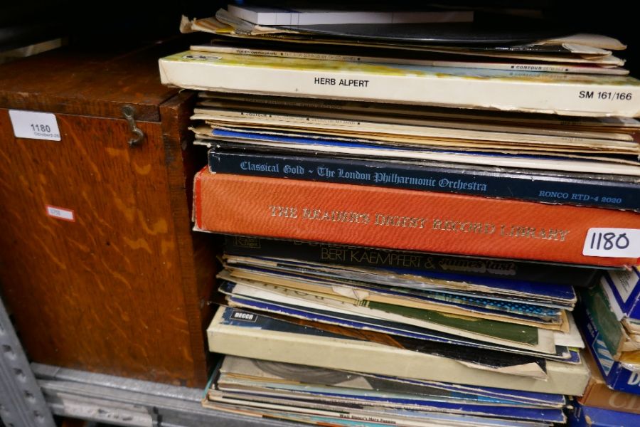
the metal clasp at pixel <133, 126> span (millimetres): 31
the record album spine at pixel <409, 260> major axis length (millimetres): 320
the record album spine at pixel <409, 260> / the metal clasp at pixel <133, 126> distance (millimetres): 251
